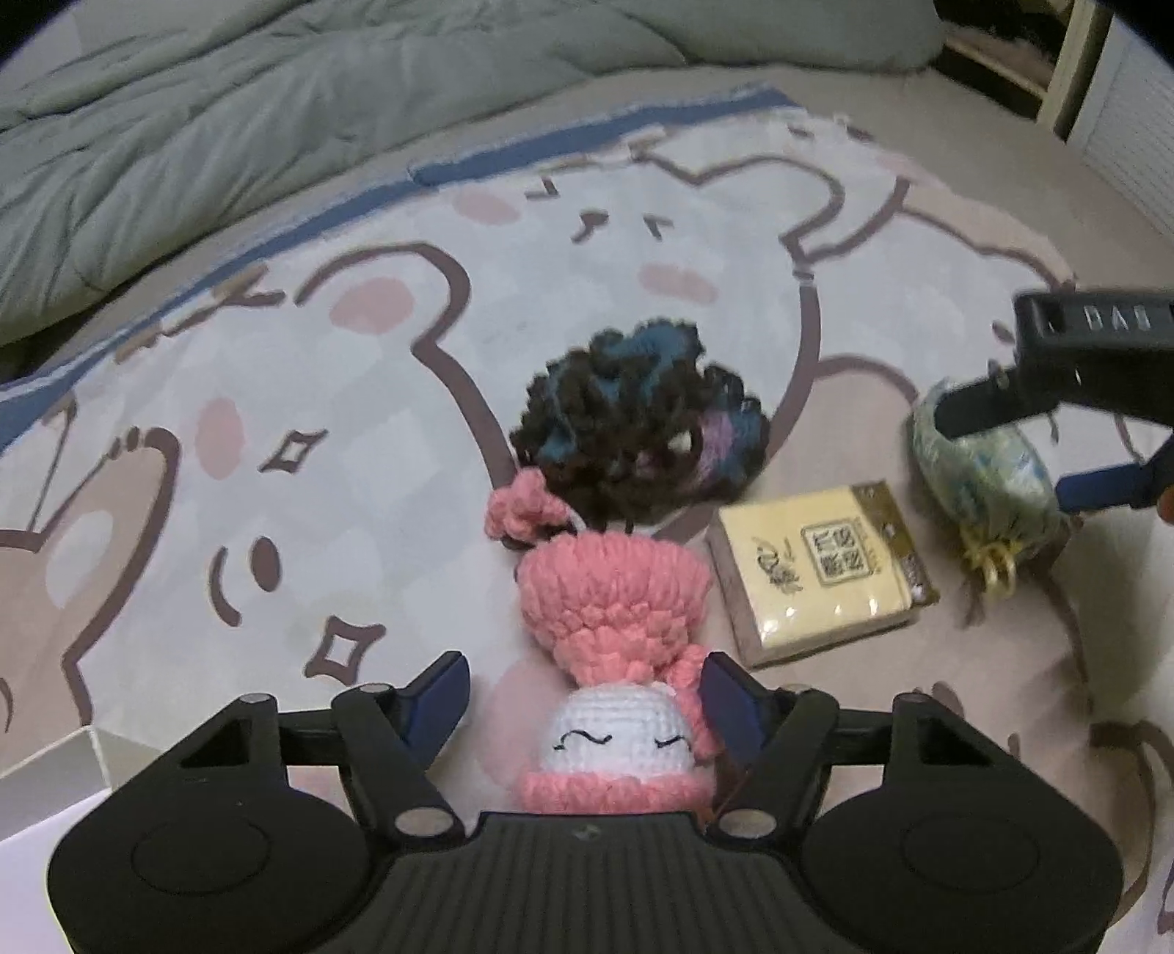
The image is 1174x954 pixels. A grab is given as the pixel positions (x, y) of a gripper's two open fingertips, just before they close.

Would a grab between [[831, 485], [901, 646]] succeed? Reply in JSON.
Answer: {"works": true}

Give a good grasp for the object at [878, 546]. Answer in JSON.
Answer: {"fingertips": [[801, 484], [864, 667]]}

